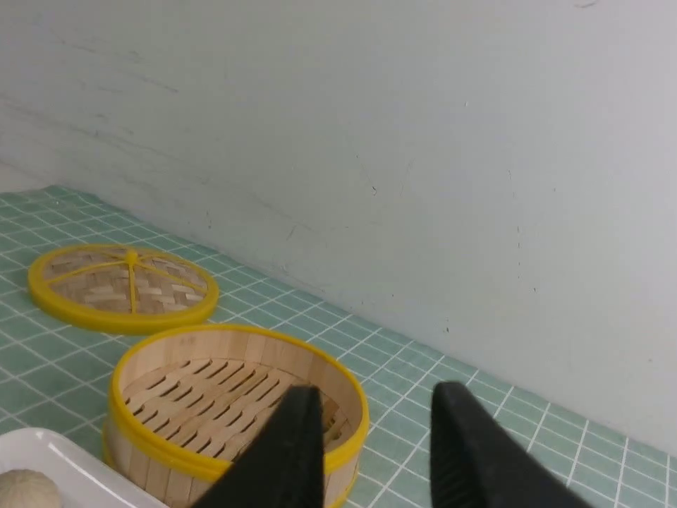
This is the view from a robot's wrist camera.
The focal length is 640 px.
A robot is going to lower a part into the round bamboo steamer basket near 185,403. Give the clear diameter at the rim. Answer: 9 in
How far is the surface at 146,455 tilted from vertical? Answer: 1°
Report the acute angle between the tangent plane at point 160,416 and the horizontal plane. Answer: 6°
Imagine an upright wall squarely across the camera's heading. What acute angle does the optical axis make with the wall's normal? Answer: 19°
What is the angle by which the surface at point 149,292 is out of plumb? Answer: 79°
